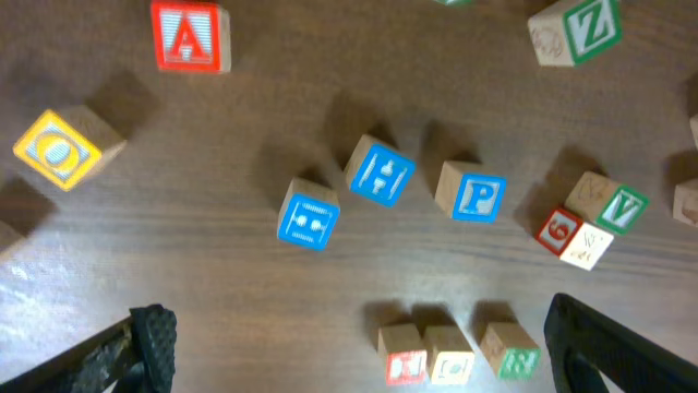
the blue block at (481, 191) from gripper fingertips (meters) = 0.153
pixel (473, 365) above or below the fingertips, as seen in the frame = below
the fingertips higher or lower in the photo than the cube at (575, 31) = lower
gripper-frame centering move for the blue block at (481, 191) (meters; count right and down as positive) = (0.082, 0.021)
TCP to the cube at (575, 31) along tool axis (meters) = 0.140
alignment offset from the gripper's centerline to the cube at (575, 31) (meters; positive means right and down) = (0.123, -0.069)
